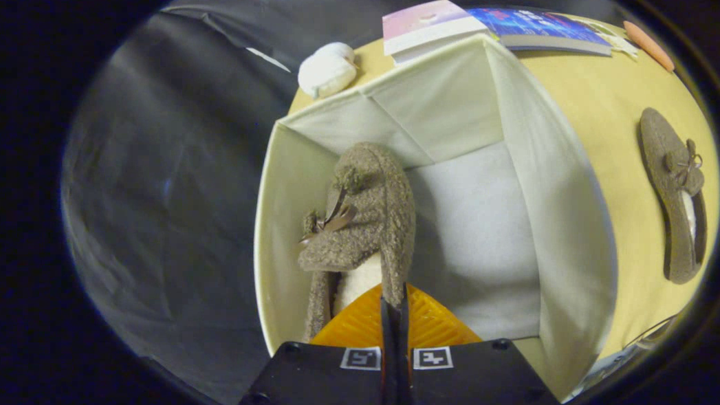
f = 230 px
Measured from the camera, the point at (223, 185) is fifty-two centimetres away.
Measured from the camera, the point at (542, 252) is fourteen centimetres away.
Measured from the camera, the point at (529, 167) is thirteen centimetres away.
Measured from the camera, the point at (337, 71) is thirty-eight centimetres away.
